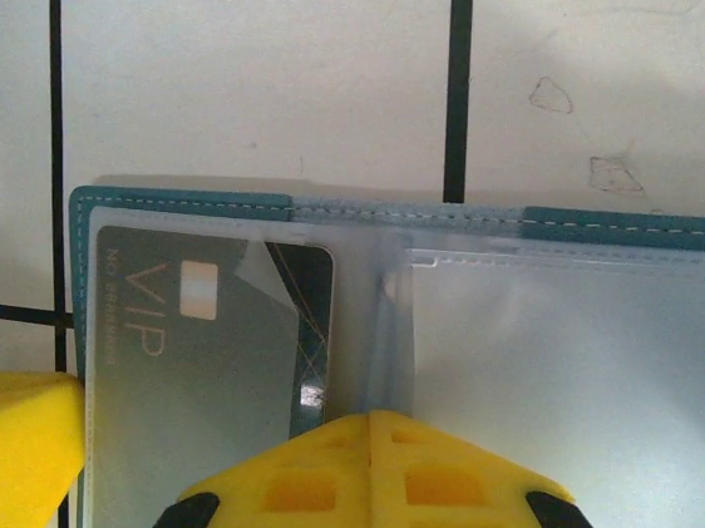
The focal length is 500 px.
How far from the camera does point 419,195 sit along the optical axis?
0.094 meters

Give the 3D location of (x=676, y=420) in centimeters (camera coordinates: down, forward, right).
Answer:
(2.5, 7.6, 5.1)

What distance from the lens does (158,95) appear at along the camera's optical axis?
113 mm

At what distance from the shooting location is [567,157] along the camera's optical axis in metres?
0.085

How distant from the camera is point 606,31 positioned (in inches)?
3.20

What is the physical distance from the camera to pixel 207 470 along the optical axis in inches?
3.97

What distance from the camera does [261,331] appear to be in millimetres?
94

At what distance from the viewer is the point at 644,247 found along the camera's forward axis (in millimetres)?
78

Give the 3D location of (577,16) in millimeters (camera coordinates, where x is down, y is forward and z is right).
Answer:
(-42, 83, 38)

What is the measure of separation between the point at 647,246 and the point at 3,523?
126 millimetres

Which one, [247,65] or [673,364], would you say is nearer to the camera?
[673,364]

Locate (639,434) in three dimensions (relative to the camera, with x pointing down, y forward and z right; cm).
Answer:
(2.7, 7.9, 4.6)

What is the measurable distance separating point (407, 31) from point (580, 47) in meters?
0.031

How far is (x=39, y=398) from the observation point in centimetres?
10.6

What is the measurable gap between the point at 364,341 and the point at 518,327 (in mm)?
28

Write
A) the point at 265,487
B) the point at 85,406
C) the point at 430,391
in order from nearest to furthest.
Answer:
the point at 265,487 → the point at 430,391 → the point at 85,406

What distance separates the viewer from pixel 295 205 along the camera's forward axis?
0.321 ft

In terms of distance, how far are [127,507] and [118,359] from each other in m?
0.033

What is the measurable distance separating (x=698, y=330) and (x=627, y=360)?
11 mm

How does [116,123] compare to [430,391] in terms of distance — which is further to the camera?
[116,123]

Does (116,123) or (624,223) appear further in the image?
(116,123)

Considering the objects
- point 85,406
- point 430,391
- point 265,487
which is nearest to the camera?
point 265,487

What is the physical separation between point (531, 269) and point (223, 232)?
0.186ft
